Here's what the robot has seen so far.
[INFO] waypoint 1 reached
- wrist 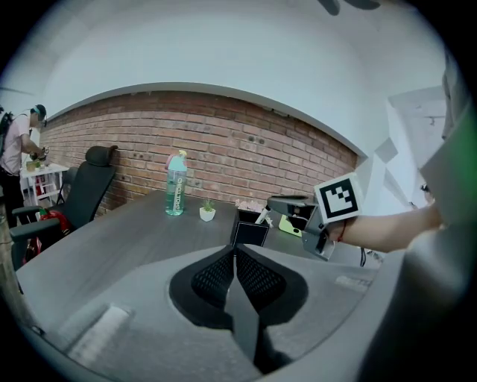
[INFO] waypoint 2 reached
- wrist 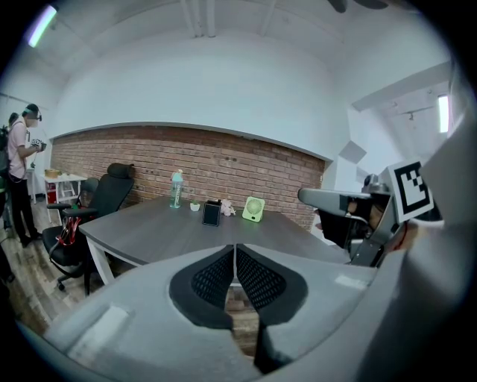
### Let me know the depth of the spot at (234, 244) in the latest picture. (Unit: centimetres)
46.1

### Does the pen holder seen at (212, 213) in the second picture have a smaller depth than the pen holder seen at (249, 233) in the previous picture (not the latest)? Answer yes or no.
No.

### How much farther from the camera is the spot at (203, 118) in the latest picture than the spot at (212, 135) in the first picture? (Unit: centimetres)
18.2

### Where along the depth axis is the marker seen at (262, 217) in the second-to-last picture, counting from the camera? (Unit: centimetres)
30.5

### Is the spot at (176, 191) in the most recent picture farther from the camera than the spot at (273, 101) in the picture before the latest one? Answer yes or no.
Yes.

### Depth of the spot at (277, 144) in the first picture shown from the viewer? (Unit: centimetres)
73.8

